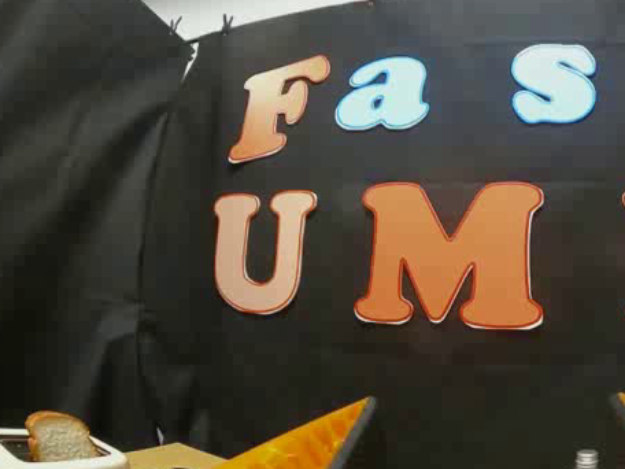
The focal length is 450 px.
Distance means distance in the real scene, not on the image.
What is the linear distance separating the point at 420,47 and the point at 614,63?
1.651 feet

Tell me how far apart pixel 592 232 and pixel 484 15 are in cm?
75.4

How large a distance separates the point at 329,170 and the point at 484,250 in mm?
432

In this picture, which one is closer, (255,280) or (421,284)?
(421,284)

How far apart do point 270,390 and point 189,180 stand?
71.0 cm

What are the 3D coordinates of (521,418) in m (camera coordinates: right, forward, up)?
(0.341, 0.682, -0.390)

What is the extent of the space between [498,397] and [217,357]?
702 mm

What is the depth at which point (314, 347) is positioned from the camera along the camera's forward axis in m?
0.95

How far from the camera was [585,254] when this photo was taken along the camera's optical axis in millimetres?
698

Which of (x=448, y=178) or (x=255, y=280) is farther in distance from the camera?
(x=255, y=280)

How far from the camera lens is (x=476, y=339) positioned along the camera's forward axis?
76.4 centimetres

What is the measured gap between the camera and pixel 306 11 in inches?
53.27

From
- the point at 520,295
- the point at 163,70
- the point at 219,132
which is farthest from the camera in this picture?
the point at 163,70

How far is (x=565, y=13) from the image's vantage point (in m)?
0.90

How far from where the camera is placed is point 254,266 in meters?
1.10

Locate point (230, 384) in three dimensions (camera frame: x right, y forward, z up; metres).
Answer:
(-0.235, 1.074, -0.417)

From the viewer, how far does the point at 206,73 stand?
148.0 centimetres

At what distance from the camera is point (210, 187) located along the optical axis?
1.27 metres

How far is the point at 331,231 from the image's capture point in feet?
3.27

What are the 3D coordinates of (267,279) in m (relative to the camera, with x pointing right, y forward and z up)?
(-0.110, 1.066, -0.118)

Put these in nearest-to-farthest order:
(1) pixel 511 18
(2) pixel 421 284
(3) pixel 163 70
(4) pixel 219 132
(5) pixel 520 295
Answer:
(5) pixel 520 295 < (2) pixel 421 284 < (1) pixel 511 18 < (4) pixel 219 132 < (3) pixel 163 70

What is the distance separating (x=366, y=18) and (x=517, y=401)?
1.22 m

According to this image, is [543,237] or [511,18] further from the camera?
[511,18]
